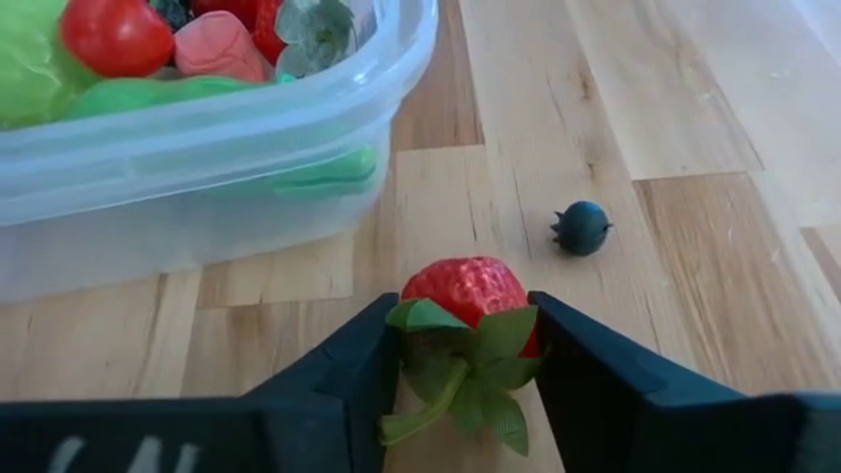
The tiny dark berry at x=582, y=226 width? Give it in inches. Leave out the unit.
0.6
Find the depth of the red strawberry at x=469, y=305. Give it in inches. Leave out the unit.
3.6
